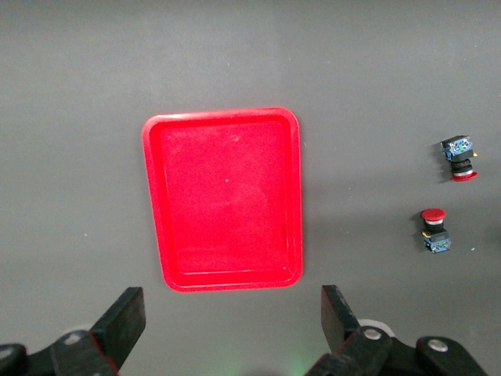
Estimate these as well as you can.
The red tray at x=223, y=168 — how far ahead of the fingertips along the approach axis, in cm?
39.2 cm
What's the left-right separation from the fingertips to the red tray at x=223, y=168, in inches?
left 1.7 in
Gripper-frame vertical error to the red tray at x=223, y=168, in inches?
up 2.7 in
